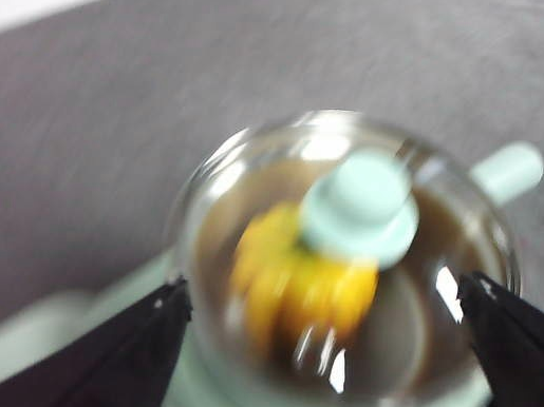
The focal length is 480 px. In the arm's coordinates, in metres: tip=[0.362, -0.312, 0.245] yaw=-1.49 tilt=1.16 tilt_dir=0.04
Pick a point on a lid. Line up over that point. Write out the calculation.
Lid: pixel (327, 322)
Going straight down, the gripper lands at: (312, 403)
Gap right in the image ≈ 0.006 m
Gap up in the image ≈ 0.033 m
Image right, in the arm's axes = (cos(yaw), sin(yaw)) = (cos(-1.49), sin(-1.49)) = (0.081, -0.997)
Image up, in the arm's axes = (-sin(yaw), cos(yaw)) = (0.997, 0.081)
Move = gap right · image right + gap up · image up = 0.006 · (0.081, -0.997) + 0.033 · (0.997, 0.081) = (0.033, -0.003) m
Target = tip + move = (0.362, -0.312) + (0.033, -0.003) = (0.395, -0.315) m
Length of the move = √(0.033² + (-0.003)²) = 0.033 m
Lined up already (within 0.02 m)? 0.033 ≥ 0.02, so no
